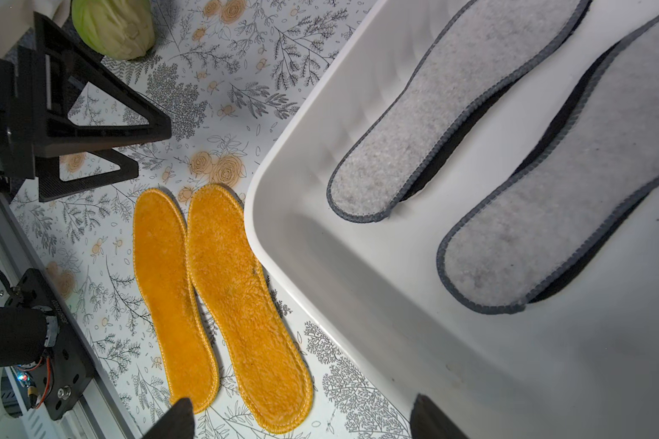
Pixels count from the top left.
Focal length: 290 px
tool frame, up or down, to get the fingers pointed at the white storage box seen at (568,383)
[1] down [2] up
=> 1
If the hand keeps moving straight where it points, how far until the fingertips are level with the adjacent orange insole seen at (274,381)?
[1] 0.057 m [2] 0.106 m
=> 2
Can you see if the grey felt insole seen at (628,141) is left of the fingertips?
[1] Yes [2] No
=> 2
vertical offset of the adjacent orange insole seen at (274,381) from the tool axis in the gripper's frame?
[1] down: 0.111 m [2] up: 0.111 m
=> 1
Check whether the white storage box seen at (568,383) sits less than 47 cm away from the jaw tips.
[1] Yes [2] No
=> 1
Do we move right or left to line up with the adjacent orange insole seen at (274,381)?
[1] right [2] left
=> 2
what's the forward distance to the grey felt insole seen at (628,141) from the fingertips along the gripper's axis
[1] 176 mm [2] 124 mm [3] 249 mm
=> 2
